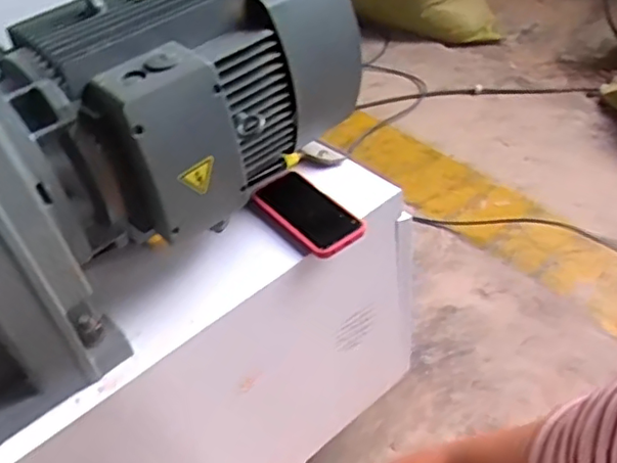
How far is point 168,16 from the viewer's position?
0.699m

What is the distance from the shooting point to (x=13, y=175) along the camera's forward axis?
581mm

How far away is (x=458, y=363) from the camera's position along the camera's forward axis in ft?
4.823

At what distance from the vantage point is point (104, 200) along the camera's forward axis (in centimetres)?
69.1

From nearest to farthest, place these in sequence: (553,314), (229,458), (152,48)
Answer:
(152,48) → (229,458) → (553,314)

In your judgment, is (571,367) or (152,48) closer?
(152,48)

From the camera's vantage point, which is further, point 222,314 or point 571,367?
point 571,367

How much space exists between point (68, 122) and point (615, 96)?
215.1cm

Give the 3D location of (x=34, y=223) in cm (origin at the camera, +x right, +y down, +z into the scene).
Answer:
(-25.7, -0.8, 59.4)

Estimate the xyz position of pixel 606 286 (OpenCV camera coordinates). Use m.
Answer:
(0.746, 0.138, 1.585)

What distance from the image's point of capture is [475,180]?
2003 millimetres

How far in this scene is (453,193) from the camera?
2.045m

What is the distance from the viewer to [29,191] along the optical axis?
0.591 meters

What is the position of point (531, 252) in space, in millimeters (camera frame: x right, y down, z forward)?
(619, 59, 1755)

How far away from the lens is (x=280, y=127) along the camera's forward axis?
80.8 cm

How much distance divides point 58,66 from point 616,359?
4.229 ft

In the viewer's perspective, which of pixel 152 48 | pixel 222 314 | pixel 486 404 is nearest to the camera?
pixel 152 48

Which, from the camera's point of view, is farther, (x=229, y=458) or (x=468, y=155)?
(x=468, y=155)

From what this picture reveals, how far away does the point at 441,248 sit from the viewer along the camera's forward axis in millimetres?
1820

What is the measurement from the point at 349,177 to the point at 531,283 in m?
0.858

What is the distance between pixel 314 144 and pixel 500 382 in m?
0.755

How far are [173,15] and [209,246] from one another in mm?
321

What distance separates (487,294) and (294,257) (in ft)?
2.994
